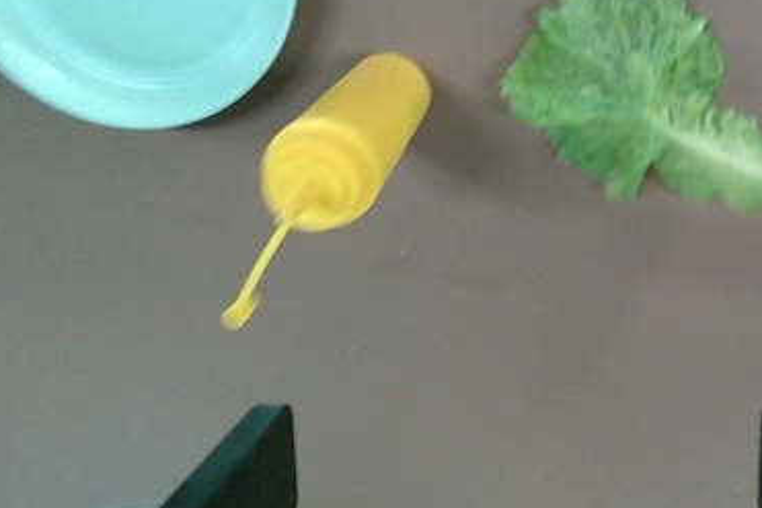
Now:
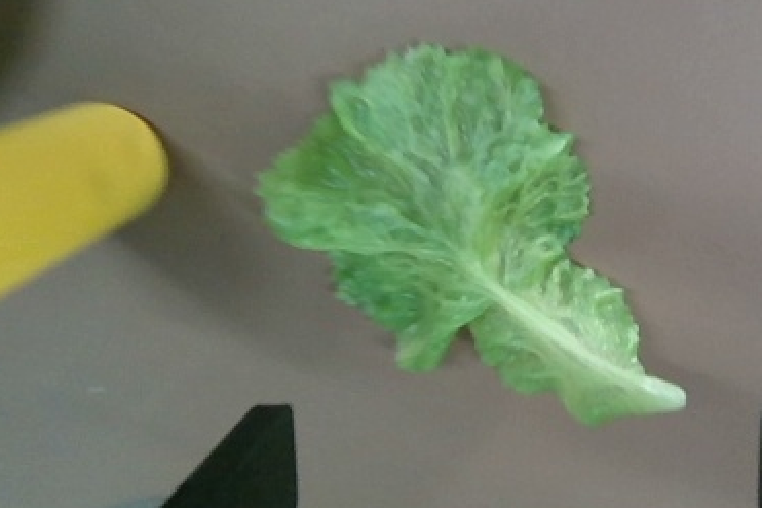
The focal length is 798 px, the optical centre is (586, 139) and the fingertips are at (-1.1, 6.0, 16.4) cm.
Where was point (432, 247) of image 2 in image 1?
[623, 112]
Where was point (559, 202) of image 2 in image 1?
[702, 67]
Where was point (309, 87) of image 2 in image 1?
[520, 16]
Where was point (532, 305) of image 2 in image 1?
[697, 139]
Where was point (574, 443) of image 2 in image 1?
[736, 232]
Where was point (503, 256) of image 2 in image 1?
[671, 110]
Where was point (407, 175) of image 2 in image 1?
[597, 66]
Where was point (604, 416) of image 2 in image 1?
[757, 206]
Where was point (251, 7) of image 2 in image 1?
out of view
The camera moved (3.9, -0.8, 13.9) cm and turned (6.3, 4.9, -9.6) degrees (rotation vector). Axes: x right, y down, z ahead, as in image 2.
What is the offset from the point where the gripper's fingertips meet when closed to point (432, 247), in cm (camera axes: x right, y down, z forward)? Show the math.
Match in image 1: (623, 112)
Lens distortion: small
Corrected for the turn = (623, 112) rotated by (-6.3, -4.9, 9.6) degrees = (552, 200)
Shift in x = 552 − 432 = 120 px
Pixels from centre = 552 − 586 = -34 px
Depth = (focal length × move right − pixels from centre × move ahead) / shift = (798 × 3.9 − (-34) × 13.9) / 120 = (3112.2 − (-472.6)) / 120 = 3584.8 / 120 = 29.9 cm
Right of the camera = (x − centre x) × depth / focal length = (432 − 586) × 29.9 / 798 = -5.8 cm
Down from the camera = (y − centre y) × depth / focal length = (247 − 139) × 29.9 / 798 = 4.0 cm
From the fingertips = (right, down, depth) − fingertips = (-5.8, 4.0, 29.9) − (-1.1, 6.0, 16.4) = (-4.7, -2.0, 13.5) cm
Would closing now pinch that exact spot? no
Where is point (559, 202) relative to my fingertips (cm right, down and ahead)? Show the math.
Match in image 1: (702, 67)
Lens distortion: small
Corrected for the turn = (702, 67) rotated by (-6.3, -4.9, 9.6) degrees = (636, 169)
Shift in x = 636 − 559 = 77 px
Pixels from centre = 636 − 586 = 50 px
Depth = (focal length × move right − pixels from centre × move ahead) / shift = (798 × 3.9 − 50 × 13.9) / 77 = (3112.2 − 695) / 77 = 2417.2 / 77 = 31.4 cm
Right of the camera = (x − centre x) × depth / focal length = (559 − 586) × 31.4 / 798 = -1.1 cm
Down from the camera = (y − centre y) × depth / focal length = (202 − 139) × 31.4 / 798 = 2.5 cm
From the fingertips = (right, down, depth) − fingertips = (-1.1, 2.5, 31.4) − (-1.1, 6.0, 16.4) = (0.0, -3.5, 15.0) cm
Would closing now pinch that exact spot? no
